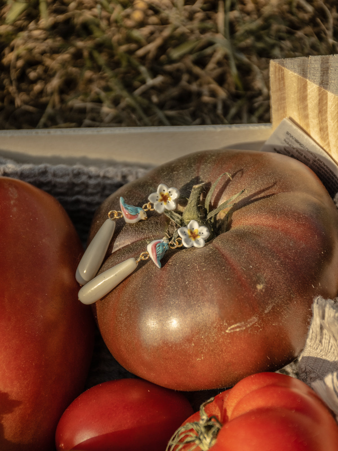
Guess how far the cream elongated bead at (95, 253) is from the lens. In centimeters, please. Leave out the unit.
29.0
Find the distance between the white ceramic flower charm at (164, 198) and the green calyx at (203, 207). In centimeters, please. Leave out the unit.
1.9
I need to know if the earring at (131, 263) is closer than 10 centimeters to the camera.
No.
